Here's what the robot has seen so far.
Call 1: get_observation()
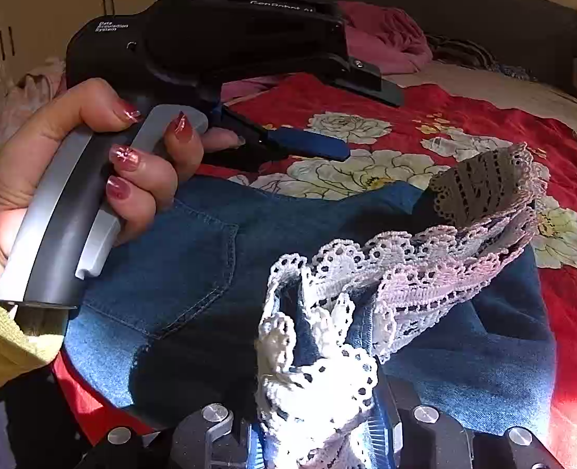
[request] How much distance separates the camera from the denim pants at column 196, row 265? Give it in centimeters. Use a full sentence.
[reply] The scene depth at the denim pants at column 196, row 265 is 20.4 cm.
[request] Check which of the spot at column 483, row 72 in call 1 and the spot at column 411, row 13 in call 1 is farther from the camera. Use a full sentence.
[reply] Comparing the spot at column 411, row 13 in call 1 and the spot at column 483, row 72 in call 1, the more distant object is the spot at column 411, row 13 in call 1.
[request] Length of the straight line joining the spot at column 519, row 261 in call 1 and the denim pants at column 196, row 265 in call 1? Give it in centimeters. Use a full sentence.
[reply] Taking depth into account, the spot at column 519, row 261 in call 1 and the denim pants at column 196, row 265 in call 1 are 21.3 cm apart.
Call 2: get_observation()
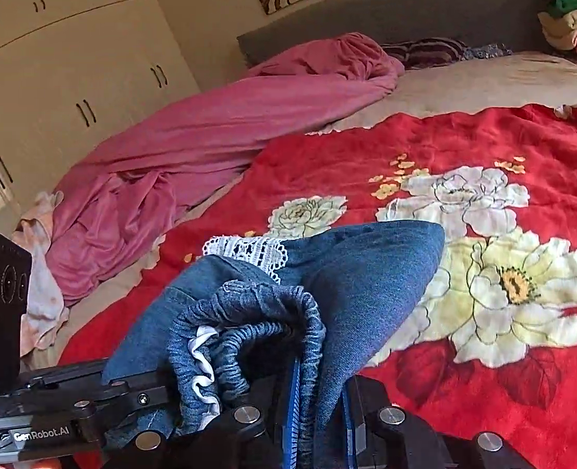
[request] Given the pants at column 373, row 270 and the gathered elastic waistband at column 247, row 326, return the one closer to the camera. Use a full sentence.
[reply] Looking at the pants at column 373, row 270 and the gathered elastic waistband at column 247, row 326, what sits nearer the lens is the gathered elastic waistband.
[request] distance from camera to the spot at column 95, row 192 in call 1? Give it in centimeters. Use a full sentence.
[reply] The depth of the spot at column 95, row 192 in call 1 is 11.4 cm.
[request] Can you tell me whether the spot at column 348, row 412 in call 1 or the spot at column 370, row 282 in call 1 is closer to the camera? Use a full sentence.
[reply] From the camera's viewpoint, the closer of the spot at column 348, row 412 in call 1 and the spot at column 370, row 282 in call 1 is the spot at column 348, row 412 in call 1.
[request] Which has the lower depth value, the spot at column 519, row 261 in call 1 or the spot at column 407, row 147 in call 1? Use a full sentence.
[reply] Between the spot at column 519, row 261 in call 1 and the spot at column 407, row 147 in call 1, the one closer to the camera is the spot at column 519, row 261 in call 1.
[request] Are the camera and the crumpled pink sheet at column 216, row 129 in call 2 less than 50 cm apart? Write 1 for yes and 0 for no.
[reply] 0
